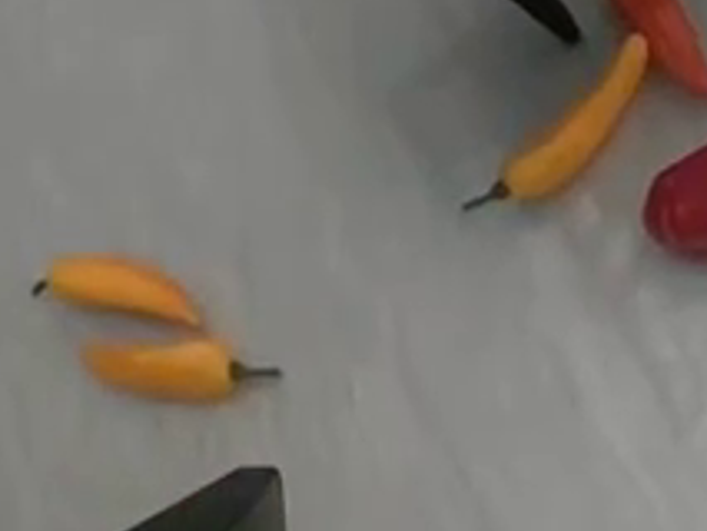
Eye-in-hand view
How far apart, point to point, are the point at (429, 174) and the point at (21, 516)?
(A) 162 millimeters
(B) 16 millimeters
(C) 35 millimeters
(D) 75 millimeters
A
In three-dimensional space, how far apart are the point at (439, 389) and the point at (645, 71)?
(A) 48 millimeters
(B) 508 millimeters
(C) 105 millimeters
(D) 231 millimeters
C
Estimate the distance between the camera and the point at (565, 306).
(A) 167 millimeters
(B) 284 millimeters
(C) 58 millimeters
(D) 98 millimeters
B
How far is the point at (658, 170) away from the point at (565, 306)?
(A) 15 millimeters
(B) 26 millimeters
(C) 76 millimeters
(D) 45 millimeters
D
